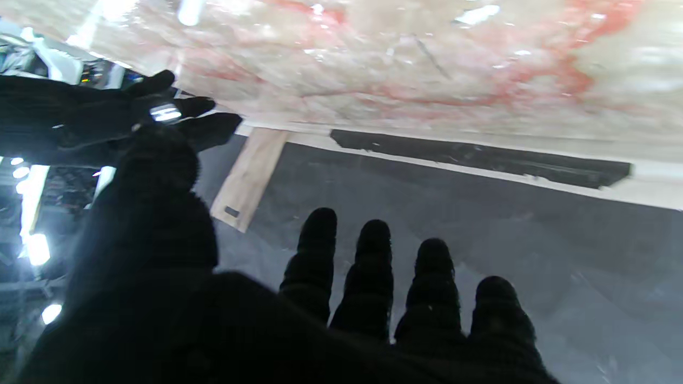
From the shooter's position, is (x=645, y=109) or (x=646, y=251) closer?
(x=645, y=109)

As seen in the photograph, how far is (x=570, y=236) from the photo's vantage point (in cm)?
42.4

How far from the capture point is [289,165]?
2.573ft

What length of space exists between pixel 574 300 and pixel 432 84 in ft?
1.150

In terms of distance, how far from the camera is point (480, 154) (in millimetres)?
534

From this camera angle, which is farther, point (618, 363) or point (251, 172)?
point (251, 172)

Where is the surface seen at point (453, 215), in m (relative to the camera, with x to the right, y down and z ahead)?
(0.200, 0.041, 0.525)

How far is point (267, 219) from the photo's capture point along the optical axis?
752 mm

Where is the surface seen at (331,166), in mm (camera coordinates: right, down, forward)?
(-24, -62, 706)

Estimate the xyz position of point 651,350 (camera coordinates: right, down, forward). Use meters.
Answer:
(0.371, 0.190, 0.344)

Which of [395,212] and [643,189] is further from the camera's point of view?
[395,212]

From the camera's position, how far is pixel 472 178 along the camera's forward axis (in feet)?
1.745

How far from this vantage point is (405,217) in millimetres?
574

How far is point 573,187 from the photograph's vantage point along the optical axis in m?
0.445

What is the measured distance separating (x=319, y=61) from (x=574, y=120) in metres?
0.339

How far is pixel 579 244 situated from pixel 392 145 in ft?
1.175

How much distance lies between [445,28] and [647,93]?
22.3 centimetres

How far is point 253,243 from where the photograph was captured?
0.748 metres

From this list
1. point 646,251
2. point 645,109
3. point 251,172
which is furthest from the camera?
point 251,172

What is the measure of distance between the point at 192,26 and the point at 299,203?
0.435 meters

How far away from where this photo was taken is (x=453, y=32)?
25.6 cm

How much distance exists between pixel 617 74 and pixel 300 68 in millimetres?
344

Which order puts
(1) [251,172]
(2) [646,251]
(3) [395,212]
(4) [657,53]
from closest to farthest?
(4) [657,53]
(2) [646,251]
(3) [395,212]
(1) [251,172]
